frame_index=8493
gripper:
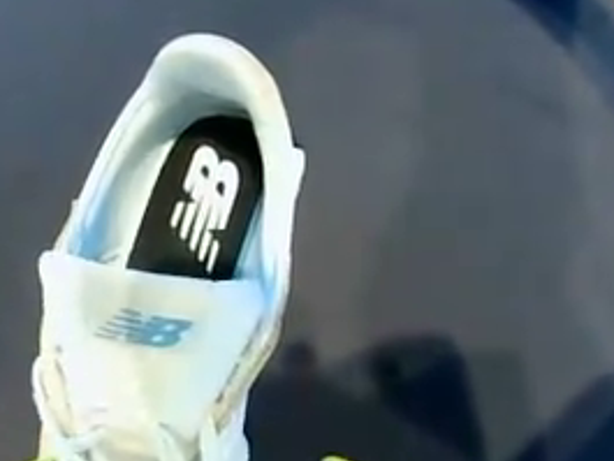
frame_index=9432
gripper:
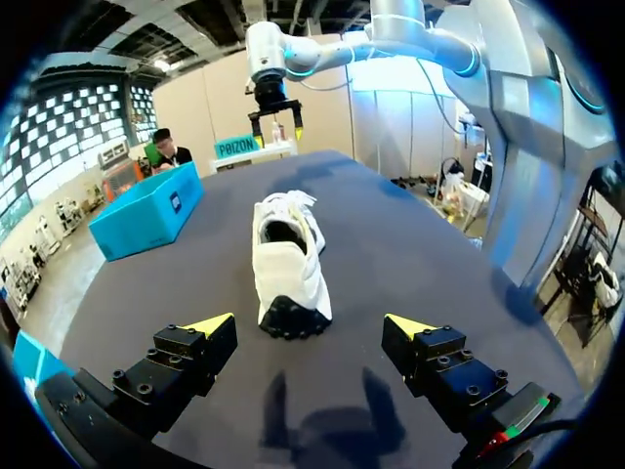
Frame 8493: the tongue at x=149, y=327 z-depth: 0.170 metres
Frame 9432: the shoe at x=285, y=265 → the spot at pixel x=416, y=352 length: 0.133 metres
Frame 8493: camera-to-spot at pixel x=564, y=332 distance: 0.297 metres
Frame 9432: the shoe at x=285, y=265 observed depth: 0.180 metres
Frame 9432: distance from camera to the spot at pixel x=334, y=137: 2.082 metres
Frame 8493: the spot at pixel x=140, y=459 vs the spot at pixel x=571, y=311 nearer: the spot at pixel x=140, y=459
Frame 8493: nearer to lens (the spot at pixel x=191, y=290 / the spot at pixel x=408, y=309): the spot at pixel x=191, y=290
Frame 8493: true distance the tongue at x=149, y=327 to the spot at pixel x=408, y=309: 0.166 metres
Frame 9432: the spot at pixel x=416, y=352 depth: 0.068 metres
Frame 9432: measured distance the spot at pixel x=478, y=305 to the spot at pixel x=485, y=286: 0.047 metres
